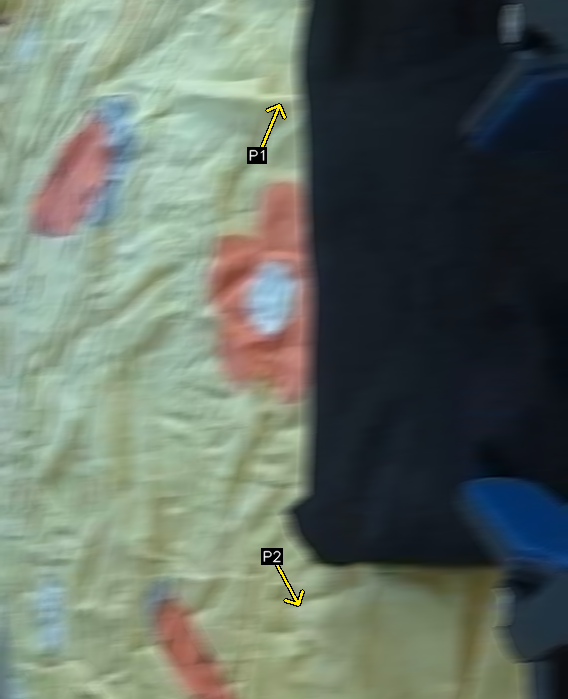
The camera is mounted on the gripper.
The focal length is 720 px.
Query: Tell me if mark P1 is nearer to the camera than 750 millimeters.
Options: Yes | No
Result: Yes
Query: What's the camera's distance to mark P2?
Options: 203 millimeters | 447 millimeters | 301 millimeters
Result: 301 millimeters
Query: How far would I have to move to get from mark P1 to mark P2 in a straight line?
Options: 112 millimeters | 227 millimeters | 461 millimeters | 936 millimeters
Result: 227 millimeters
